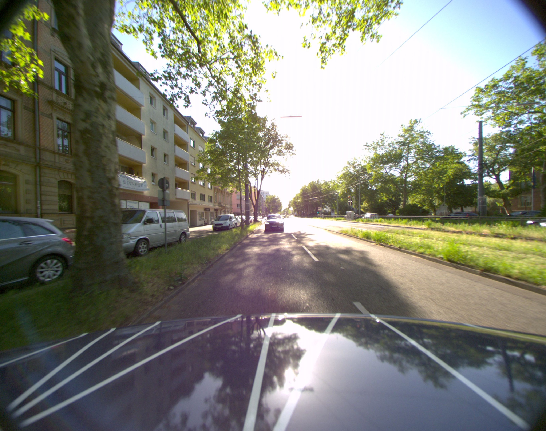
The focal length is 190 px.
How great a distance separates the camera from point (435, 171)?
34044mm

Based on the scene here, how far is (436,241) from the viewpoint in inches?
371

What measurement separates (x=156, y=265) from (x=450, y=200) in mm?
55056

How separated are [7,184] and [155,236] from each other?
10.3 metres

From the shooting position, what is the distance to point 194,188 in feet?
100

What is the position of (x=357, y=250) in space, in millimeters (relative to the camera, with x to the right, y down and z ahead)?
(3640, 1443, 8354)

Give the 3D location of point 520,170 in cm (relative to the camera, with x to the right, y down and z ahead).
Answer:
(5318, -1010, 4143)

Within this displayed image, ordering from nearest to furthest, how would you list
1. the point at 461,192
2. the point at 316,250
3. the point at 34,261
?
the point at 34,261, the point at 316,250, the point at 461,192

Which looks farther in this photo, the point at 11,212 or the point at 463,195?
the point at 463,195

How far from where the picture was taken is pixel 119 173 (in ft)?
58.4

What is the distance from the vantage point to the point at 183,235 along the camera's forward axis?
10160mm

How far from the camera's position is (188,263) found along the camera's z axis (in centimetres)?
584

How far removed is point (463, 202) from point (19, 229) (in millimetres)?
59008

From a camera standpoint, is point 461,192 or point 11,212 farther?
point 461,192

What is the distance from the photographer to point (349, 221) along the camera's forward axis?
102ft

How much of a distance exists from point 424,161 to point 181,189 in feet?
133

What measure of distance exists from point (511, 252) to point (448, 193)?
156 ft

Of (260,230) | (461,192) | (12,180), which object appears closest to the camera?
(12,180)

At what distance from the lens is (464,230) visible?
11857mm

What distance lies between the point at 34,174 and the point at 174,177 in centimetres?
1433

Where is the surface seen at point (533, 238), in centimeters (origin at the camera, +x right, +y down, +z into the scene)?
(1189, 95, 879)

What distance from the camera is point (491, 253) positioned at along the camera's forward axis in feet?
22.1

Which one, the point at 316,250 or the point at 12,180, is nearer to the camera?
the point at 316,250
